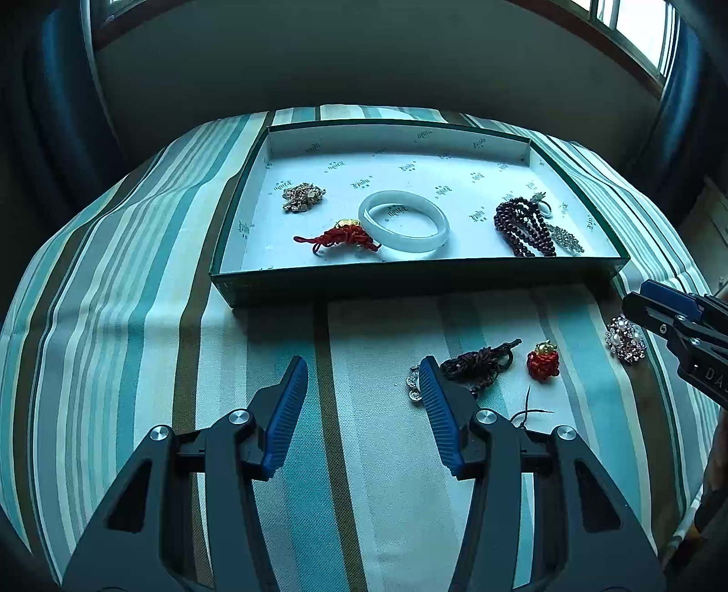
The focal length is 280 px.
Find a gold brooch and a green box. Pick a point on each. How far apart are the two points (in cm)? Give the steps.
Gold brooch: pixel (304, 196), depth ≈ 21.7 cm
Green box: pixel (409, 279), depth ≈ 15.8 cm
Gap across the image ≈ 10.4 cm
Depth gap = 21.7 - 15.8 = 5.9 cm
Straight-line distance = sqrt(gap across the image^2 + depth gap^2) = sqrt(10.4^2 + 5.9^2) = 12.0 cm
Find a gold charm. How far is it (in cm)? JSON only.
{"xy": [542, 359], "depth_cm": 14.0}
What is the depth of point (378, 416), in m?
0.134
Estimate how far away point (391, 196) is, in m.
0.220
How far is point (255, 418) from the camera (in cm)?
7.3
